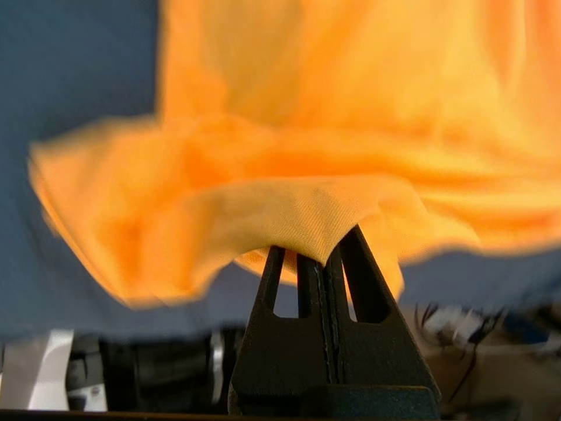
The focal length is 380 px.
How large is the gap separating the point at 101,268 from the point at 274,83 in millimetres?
110

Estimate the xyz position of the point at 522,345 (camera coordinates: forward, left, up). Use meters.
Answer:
(1.137, -0.739, -0.415)

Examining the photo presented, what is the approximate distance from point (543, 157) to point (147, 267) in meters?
0.238

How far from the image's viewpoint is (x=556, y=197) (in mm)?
240

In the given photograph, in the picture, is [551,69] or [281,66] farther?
[551,69]

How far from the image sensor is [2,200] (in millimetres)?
150

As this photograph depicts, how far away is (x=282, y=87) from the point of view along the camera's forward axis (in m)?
0.167

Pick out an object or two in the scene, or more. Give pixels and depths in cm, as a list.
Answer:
- garment (315,146): 17.9 cm

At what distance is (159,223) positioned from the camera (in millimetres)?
164

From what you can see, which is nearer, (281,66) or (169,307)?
(281,66)

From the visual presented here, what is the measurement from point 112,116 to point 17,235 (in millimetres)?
66

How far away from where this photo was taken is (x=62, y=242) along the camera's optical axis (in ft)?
0.553

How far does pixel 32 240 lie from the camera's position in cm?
16.3

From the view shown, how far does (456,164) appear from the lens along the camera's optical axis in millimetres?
206

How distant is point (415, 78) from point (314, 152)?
63 millimetres

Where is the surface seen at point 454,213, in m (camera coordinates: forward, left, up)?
(0.220, -0.101, -0.002)

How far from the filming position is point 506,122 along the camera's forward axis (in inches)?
8.37
